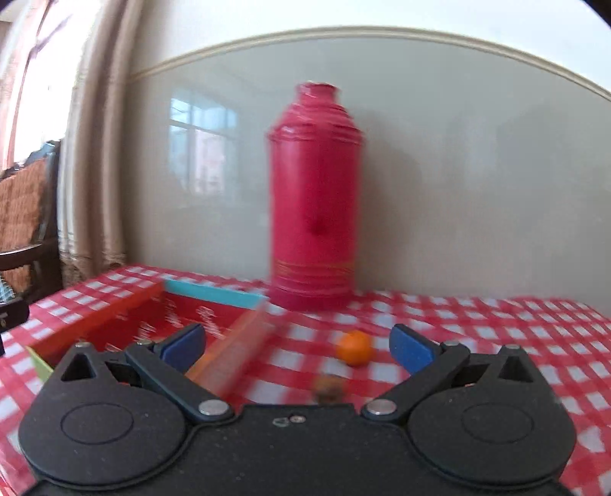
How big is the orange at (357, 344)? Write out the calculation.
True span ≈ 3.9 cm
Opposite edges: (347, 364), (364, 332)
Apparent span = √((364 − 347)² + (364 − 332)²) = 36 px
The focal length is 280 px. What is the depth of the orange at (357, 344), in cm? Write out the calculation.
Distance = focal length × true span / apparent span = 280 × 3.9 / 36 = 30.3 cm
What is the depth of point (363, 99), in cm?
47.5
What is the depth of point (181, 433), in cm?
4.5
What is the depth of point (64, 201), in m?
0.537
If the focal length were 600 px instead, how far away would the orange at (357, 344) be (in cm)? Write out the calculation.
Distance = focal length × true span / apparent span = 600 × 3.9 / 36 = 65.0 cm
